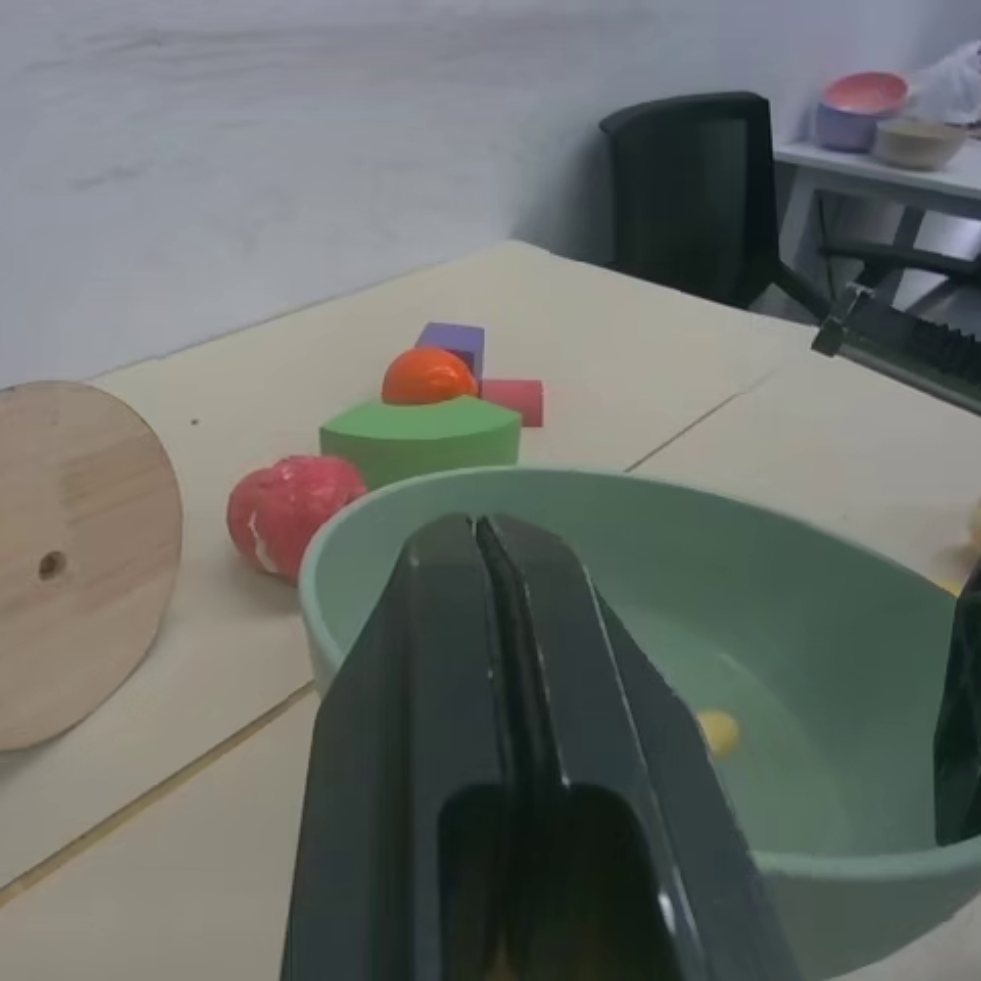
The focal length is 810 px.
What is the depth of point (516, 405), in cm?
56.4
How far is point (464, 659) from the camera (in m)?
0.064
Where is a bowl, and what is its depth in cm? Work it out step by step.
Location: (912, 144)
Endpoints: (876, 139), (957, 151)
Size in the image = √((957 − 876)² + (151 − 139)²) = 82 px
Physical size ≈ 11.0 cm
Distance from the camera = focal length × physical size ÷ size in the image = 810 × 11.0 ÷ 82 = 108.7 cm
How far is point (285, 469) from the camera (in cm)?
38.1
